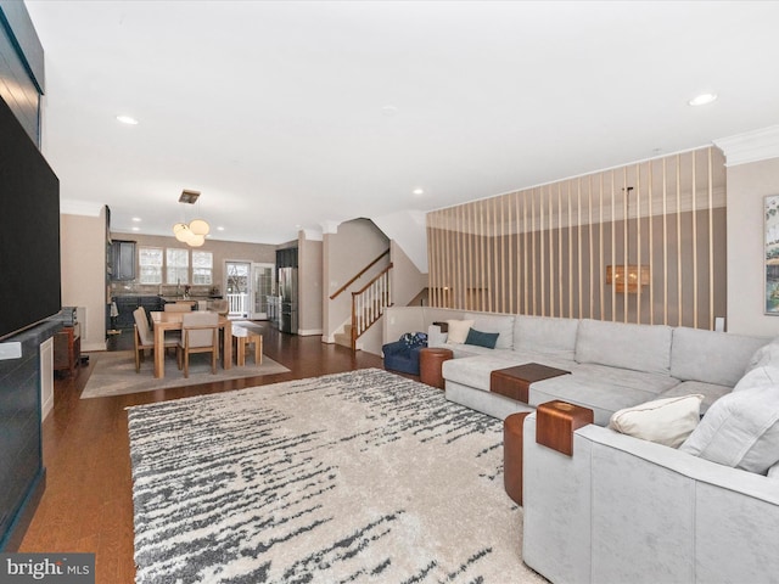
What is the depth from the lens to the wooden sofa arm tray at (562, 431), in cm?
144.4
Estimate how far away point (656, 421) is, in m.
1.44
